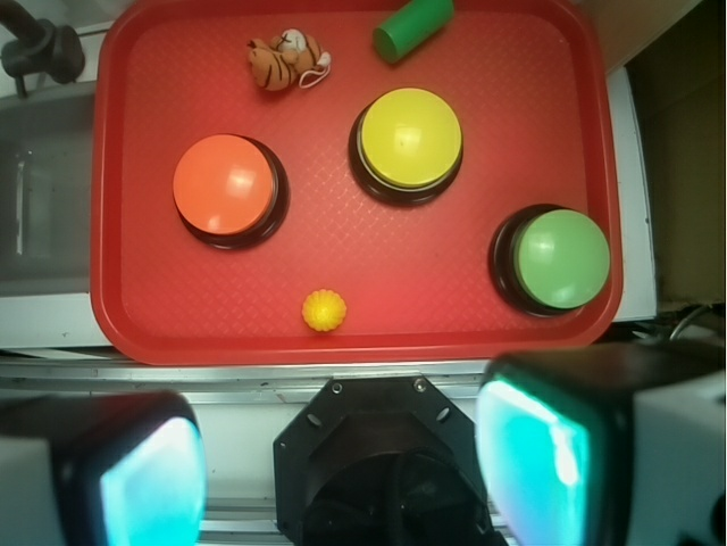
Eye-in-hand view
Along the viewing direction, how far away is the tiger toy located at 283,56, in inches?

Roughly 10.0 in

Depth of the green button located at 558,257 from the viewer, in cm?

Roughly 25.0 cm

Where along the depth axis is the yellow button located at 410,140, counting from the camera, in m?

Roughly 0.251 m

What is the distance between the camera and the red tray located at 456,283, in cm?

Roughly 28.3 cm

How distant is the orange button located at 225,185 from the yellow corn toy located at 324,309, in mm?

Roughly 107 mm

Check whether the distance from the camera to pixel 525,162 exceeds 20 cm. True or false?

True

